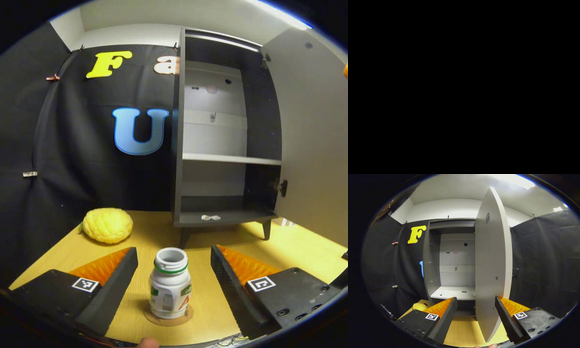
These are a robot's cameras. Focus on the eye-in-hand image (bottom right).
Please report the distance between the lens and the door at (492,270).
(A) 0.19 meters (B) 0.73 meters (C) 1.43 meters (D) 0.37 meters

(A) 0.19 meters

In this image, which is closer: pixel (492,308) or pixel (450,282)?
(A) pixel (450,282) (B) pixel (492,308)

(B) pixel (492,308)

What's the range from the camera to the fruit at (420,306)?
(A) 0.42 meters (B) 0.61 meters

(B) 0.61 meters

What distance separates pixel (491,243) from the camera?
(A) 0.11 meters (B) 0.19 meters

(B) 0.19 meters

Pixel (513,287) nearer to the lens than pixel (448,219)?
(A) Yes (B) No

(B) No

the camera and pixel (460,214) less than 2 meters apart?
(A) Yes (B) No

(A) Yes

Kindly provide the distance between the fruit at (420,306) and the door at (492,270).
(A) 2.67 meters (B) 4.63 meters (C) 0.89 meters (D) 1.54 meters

(C) 0.89 meters

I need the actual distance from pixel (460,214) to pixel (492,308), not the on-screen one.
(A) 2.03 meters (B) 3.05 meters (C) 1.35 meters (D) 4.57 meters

(C) 1.35 meters

